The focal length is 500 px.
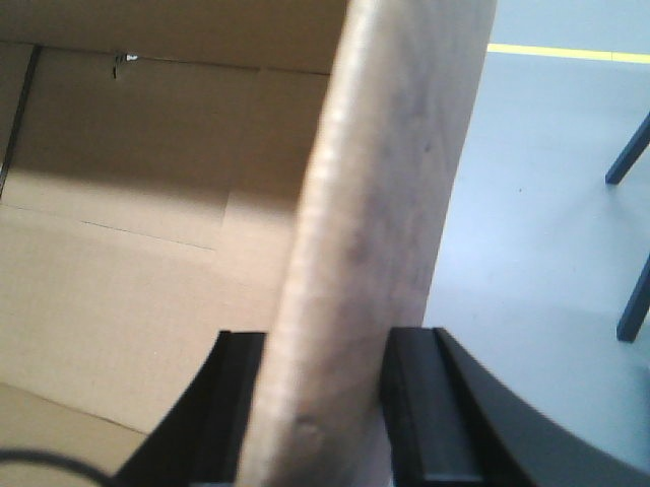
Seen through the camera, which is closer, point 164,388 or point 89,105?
point 164,388

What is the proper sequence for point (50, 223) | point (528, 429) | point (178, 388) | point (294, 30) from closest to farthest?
point (528, 429) < point (294, 30) < point (178, 388) < point (50, 223)

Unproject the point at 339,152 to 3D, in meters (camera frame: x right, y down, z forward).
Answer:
(0.003, -0.013, 0.088)

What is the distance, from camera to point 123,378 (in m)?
0.34

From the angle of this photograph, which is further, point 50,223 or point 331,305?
point 50,223

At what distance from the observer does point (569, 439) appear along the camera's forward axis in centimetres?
7.1

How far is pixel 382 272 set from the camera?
0.11 meters

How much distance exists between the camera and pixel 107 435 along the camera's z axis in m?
0.32

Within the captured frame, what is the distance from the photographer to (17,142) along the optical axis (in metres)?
0.40

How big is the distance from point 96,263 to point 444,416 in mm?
327

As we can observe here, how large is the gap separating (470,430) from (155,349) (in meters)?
0.29

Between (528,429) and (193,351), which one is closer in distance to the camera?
(528,429)

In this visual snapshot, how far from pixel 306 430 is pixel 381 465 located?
2.55 inches

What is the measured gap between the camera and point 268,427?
79 mm

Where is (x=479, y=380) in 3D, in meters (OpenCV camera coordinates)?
(0.027, 0.027, 0.087)

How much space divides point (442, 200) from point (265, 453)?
122 mm

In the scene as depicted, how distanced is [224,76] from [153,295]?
0.16 metres

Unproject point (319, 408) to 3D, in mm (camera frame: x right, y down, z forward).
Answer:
(-1, 31, 84)

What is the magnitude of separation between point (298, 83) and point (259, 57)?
3.0cm

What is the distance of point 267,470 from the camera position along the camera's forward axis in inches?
2.97

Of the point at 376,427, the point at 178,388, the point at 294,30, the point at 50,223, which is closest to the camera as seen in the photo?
the point at 376,427

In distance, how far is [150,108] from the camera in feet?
1.22

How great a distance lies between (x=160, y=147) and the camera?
1.188ft
